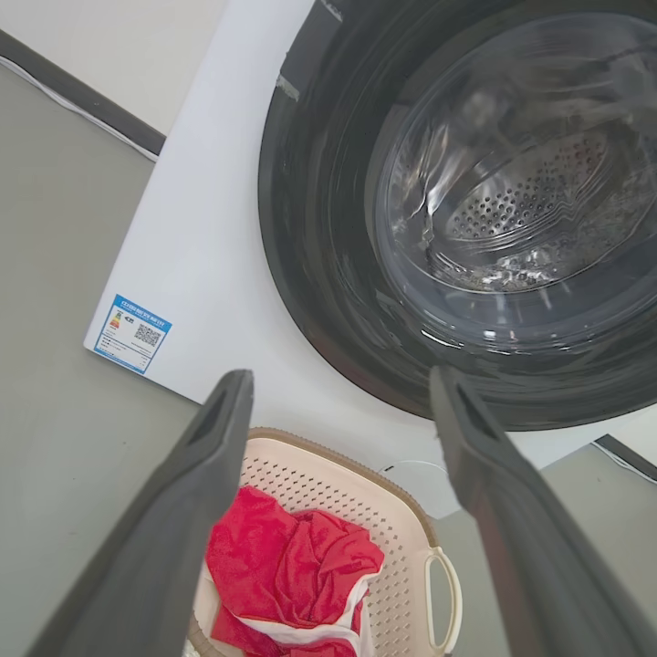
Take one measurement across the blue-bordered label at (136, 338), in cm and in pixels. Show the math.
True size ≈ 7.2 cm
Endpoints: (104, 322), (158, 349)
Apparent size = sqrt((158 - 104)^2 + (349 - 322)^2) = 60 px
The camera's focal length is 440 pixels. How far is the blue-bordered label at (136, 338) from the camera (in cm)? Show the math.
Depth = focal length * true size / apparent size = 440 * 7.2 / 60 = 52.8 cm
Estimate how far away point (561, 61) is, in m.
0.336
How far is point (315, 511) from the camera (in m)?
0.562
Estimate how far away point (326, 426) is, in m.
0.611
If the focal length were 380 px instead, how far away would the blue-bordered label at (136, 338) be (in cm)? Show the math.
Depth = focal length * true size / apparent size = 380 * 7.2 / 60 = 45.6 cm
